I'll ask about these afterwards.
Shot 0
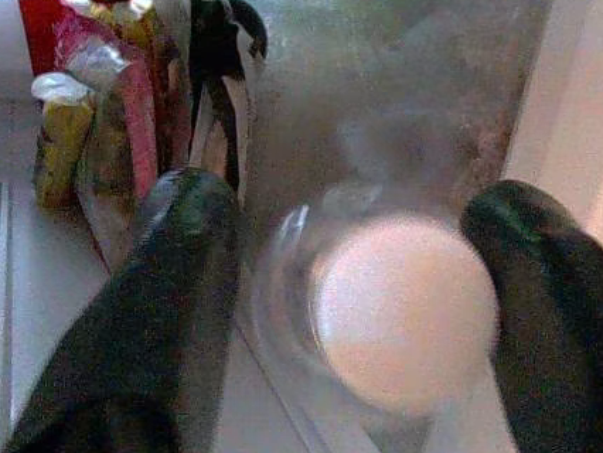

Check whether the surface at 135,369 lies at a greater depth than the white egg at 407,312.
no
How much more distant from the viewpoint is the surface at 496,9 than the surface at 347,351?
3.2 inches
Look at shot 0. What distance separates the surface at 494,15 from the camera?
6.6 inches
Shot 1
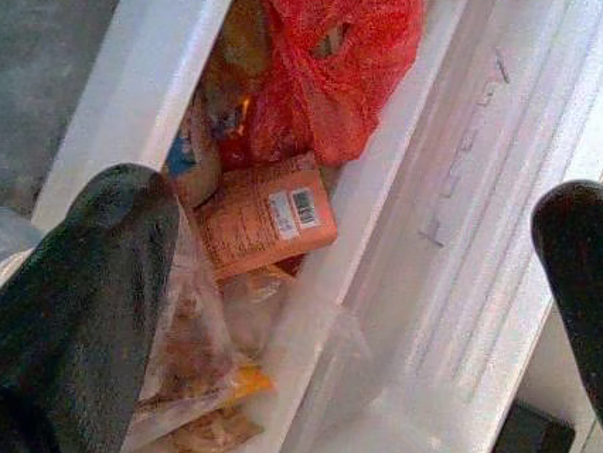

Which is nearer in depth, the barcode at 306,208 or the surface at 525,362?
the barcode at 306,208
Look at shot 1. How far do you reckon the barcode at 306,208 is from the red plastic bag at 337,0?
4.5 inches
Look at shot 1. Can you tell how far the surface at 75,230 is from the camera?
3.1 inches
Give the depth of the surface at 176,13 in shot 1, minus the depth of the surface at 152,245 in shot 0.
3.3 inches
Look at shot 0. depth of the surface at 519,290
3.1 inches
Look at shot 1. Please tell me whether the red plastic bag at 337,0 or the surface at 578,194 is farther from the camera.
the red plastic bag at 337,0
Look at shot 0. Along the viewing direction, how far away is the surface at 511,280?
3.2 inches
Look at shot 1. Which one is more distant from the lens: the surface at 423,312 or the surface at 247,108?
the surface at 423,312
